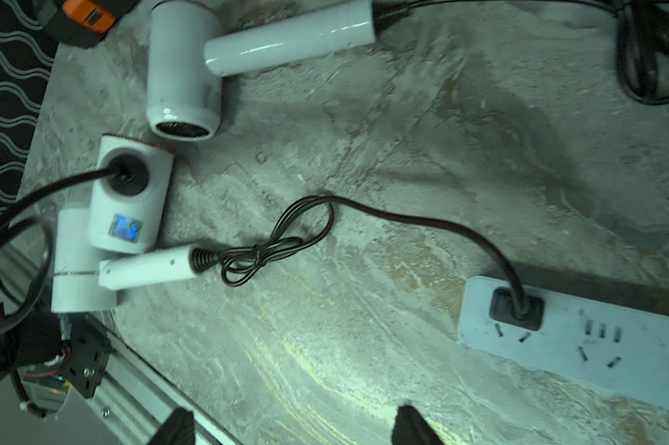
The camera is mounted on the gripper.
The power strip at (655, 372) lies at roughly 18.6 cm from the camera.
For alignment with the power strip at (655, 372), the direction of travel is right.
